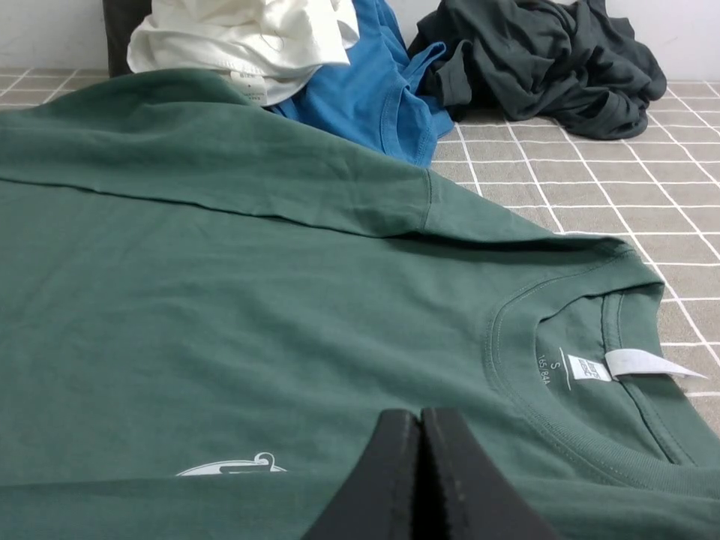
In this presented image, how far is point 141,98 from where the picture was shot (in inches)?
20.38

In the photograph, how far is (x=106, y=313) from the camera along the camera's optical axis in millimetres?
387

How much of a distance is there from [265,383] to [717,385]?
0.229 metres

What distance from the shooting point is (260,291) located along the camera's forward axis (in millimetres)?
406

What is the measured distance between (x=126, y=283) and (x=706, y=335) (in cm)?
33.5

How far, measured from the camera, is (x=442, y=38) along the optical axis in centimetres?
62.9

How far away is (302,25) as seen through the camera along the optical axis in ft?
1.831

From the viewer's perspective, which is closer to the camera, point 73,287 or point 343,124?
point 73,287

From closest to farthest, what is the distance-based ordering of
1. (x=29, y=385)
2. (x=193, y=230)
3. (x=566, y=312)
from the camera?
1. (x=29, y=385)
2. (x=566, y=312)
3. (x=193, y=230)

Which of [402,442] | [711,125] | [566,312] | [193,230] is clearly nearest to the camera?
[402,442]

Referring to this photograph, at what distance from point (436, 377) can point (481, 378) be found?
24 mm

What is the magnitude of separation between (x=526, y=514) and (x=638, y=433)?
0.835 ft

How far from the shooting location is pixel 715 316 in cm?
38.6

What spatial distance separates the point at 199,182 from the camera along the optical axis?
1.593 ft

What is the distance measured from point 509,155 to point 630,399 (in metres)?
0.300

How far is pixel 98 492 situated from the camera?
287 mm

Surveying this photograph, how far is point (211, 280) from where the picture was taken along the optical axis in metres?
0.415

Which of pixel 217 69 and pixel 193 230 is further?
pixel 217 69

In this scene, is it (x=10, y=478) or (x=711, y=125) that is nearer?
(x=10, y=478)

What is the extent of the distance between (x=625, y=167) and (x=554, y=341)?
0.255 m

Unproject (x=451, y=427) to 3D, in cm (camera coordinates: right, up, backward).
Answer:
(1.4, -2.5, -10.5)

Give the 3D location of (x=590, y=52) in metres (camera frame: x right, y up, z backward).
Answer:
(0.212, 0.200, -0.621)

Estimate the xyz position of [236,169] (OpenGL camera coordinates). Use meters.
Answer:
(-0.086, 0.071, -0.485)
